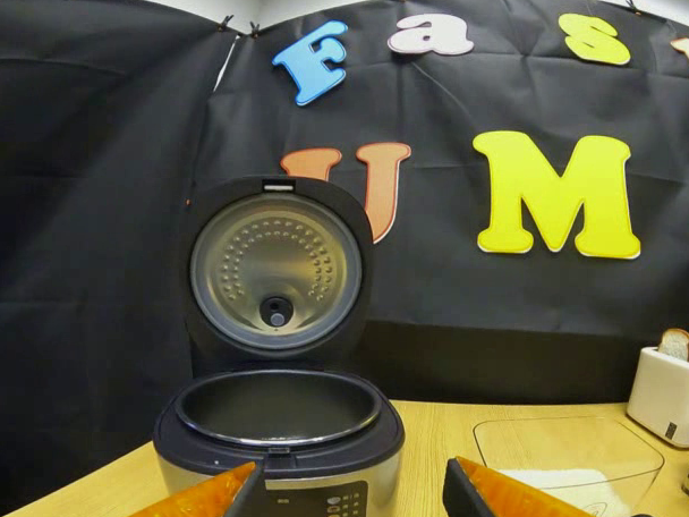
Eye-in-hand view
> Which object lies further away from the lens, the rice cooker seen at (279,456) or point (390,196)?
point (390,196)
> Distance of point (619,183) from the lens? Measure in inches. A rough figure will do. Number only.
21
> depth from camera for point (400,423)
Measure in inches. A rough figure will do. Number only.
10
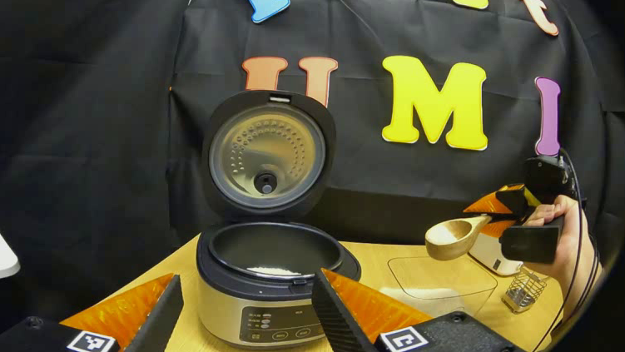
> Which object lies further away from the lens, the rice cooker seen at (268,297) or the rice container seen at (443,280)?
rice container
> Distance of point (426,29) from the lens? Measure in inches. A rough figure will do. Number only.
26
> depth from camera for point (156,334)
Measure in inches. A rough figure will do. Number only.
3
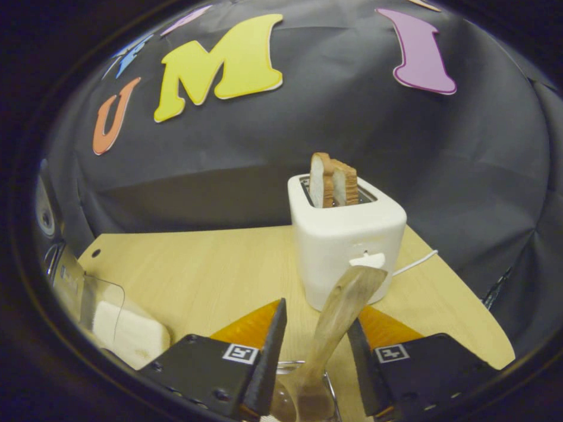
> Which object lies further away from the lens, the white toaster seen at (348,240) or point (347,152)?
point (347,152)
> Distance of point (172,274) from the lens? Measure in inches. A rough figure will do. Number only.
13
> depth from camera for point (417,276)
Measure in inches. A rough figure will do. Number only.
10
